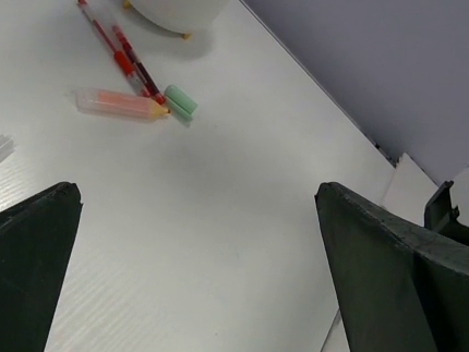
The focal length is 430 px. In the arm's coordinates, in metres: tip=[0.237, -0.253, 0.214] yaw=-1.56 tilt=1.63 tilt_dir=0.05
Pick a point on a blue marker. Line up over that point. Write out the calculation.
Blue marker: at (0, 147)
Where the gripper would land: (38, 350)
Offset right in the picture ≈ -0.071 m
Offset up in the picture ≈ 0.141 m
Picture right, in the arm's axes = (cos(yaw), sin(yaw)) = (cos(-1.56), sin(-1.56)) = (0.011, -1.000)
Picture up, in the arm's axes = (-sin(yaw), cos(yaw)) = (1.000, 0.011)
Move = offset right × picture right + offset up × picture up = -0.071 × (0.011, -1.000) + 0.141 × (1.000, 0.011) = (0.140, 0.073) m
Target = tip + move = (0.237, -0.253) + (0.140, 0.073) = (0.377, -0.180) m
Distance to move = √(0.140² + 0.073²) = 0.158 m
Lined up to begin with (within 0.02 m)? 0.158 ≥ 0.02, so no
